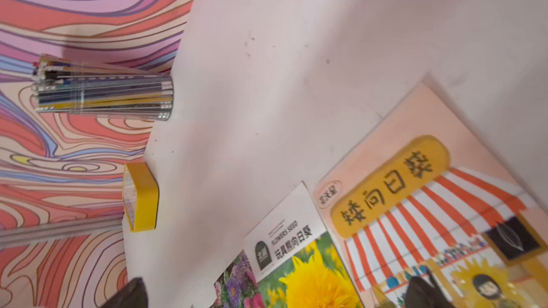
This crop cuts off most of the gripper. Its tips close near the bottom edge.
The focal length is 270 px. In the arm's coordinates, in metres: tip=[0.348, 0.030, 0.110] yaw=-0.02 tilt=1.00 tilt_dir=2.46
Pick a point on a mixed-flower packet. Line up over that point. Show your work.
Mixed-flower packet: at (240, 301)
Where the gripper would land: (411, 242)
Error right in the picture ≈ -0.201 m
Error up in the picture ≈ -0.106 m
Picture right, in the arm's axes = (cos(yaw), sin(yaw)) = (cos(-0.02), sin(-0.02)) = (1.000, -0.020)
Picture up, in the arm's axes = (-sin(yaw), cos(yaw)) = (0.020, 1.000)
Move = error right × picture right + error up × picture up = -0.201 × (1.000, -0.020) + (-0.106) × (0.020, 1.000) = (-0.203, -0.102) m
New position = tip + move = (0.348, 0.030) + (-0.203, -0.102) = (0.145, -0.072) m
Distance to move = √((-0.203)² + (-0.102)²) = 0.227 m
Already lined up (within 0.02 m)? 0.227 ≥ 0.02, so no
